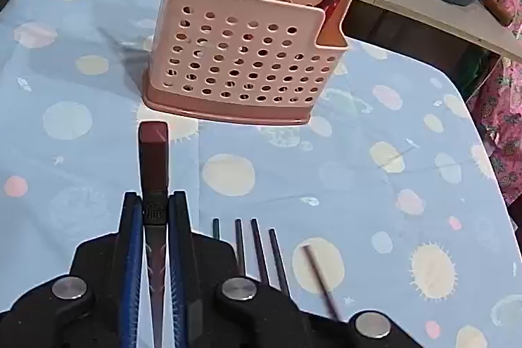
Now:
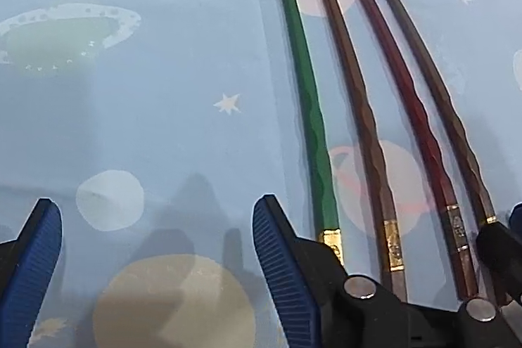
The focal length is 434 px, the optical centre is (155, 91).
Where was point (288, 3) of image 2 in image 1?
hidden
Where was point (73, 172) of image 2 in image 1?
out of view
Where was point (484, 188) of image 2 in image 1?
out of view
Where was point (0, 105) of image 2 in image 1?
out of view
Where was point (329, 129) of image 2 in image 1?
out of view
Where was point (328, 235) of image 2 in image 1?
out of view
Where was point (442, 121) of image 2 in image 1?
out of view
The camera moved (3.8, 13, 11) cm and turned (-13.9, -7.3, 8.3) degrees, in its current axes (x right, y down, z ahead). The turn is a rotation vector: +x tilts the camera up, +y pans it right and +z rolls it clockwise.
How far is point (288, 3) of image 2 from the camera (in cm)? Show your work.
In image 1: hidden, so can't triangulate
Depth by eye ≈ 20.1 cm
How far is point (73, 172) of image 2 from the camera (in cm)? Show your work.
In image 1: out of view, so can't triangulate
Depth by eye ≈ 16.0 cm
